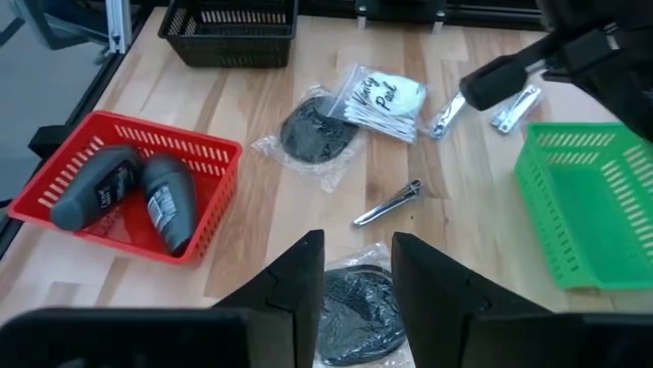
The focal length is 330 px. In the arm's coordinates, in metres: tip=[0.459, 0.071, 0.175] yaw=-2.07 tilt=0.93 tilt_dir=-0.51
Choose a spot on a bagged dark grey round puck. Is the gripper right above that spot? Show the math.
Bagged dark grey round puck: at (351, 313)
Going straight down, the gripper lands at: (337, 333)
Gap right in the image ≈ 0.012 m
Gap up in the image ≈ 0.014 m
Image right, in the arm's axes = (cos(yaw), sin(yaw)) = (cos(-2.07), sin(-2.07)) = (-0.479, -0.878)
Image up, in the arm's axes = (-sin(yaw), cos(yaw)) = (0.878, -0.479)
Move = gap right × image right + gap up × image up = 0.012 × (-0.479, -0.878) + 0.014 × (0.878, -0.479) = (0.007, -0.017) m
New position = tip + move = (0.459, 0.071) + (0.007, -0.017) = (0.466, 0.054) m
Length of the move = √(0.007² + (-0.017)²) = 0.018 m
Lined up (within 0.02 m)? 0.018 < 0.02, so yes
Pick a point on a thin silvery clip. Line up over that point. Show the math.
Thin silvery clip: at (388, 202)
Going straight down, the gripper lands at: (337, 333)
Gap right in the image ≈ 0.050 m
Gap up in the image ≈ 0.115 m
Image right, in the arm's axes = (cos(yaw), sin(yaw)) = (cos(-2.07), sin(-2.07)) = (-0.479, -0.878)
Image up, in the arm's axes = (-sin(yaw), cos(yaw)) = (0.878, -0.479)
Move = gap right × image right + gap up × image up = 0.050 × (-0.479, -0.878) + 0.115 × (0.878, -0.479) = (0.077, -0.099) m
New position = tip + move = (0.459, 0.071) + (0.077, -0.099) = (0.536, -0.028) m
Length of the move = √(0.077² + (-0.099)²) = 0.125 m
Lined up to begin with (within 0.02 m)? 0.125 ≥ 0.02, so no
